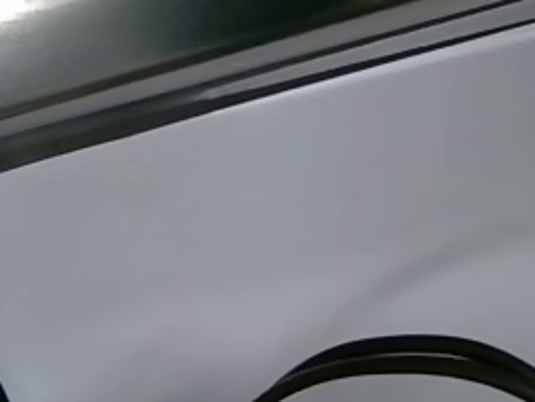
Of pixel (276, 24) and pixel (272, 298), pixel (272, 298) is lower.
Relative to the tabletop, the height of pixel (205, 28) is 3.0 cm.
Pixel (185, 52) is 3.0 cm above the tabletop.
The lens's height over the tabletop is 10.4 cm.
